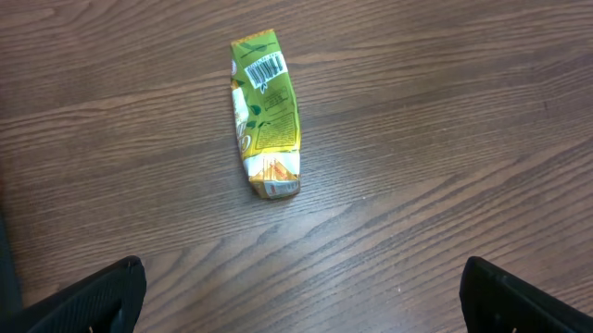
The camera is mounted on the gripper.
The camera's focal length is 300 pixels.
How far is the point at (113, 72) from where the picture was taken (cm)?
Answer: 30.0 cm, roughly.
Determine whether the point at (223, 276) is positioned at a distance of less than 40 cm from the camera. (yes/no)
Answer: yes
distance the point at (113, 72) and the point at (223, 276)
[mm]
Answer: Somewhere around 229 mm.
